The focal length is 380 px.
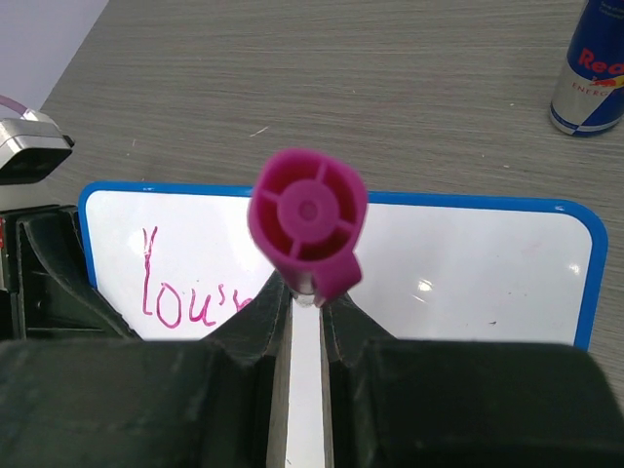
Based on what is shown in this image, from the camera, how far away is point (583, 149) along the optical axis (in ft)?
1.010

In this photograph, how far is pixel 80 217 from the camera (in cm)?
25.4

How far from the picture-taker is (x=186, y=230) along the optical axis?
23.5 cm

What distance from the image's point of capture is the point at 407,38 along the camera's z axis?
40.6cm

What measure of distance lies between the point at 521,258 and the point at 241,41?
1.481ft

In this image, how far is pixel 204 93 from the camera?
0.481 metres

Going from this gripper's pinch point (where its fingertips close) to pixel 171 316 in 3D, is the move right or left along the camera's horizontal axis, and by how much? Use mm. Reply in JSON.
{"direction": "left", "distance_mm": 92}

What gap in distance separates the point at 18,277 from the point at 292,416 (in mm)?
198

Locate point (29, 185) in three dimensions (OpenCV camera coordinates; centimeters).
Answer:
(-20.0, -3.4, 26.7)

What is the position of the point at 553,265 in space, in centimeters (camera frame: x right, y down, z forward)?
(11.2, 1.5, 17.7)

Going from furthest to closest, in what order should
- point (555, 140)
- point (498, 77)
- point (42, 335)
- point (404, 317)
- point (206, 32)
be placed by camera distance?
1. point (206, 32)
2. point (498, 77)
3. point (555, 140)
4. point (42, 335)
5. point (404, 317)

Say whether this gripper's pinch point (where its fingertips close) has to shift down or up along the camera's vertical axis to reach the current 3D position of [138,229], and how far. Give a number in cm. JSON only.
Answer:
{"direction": "up", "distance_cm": 2.0}

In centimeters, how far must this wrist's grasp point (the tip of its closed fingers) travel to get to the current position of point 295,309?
7.6

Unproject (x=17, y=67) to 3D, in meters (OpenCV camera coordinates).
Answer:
(-0.470, -0.263, 0.600)

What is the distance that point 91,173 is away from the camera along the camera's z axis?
1.641 feet

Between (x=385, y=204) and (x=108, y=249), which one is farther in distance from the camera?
(x=108, y=249)

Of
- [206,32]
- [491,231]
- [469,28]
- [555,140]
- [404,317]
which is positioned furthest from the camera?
[206,32]

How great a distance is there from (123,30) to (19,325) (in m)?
0.528

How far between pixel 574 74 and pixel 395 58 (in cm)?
18.3

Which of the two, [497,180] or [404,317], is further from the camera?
[497,180]

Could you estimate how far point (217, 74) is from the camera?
485 mm

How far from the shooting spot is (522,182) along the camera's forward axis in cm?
31.6

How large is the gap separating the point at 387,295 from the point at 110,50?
0.614 meters

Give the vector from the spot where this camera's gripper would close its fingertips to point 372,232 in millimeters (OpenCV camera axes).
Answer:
(34, -18, 50)

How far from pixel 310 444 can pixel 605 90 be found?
307 millimetres

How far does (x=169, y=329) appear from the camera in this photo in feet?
0.842
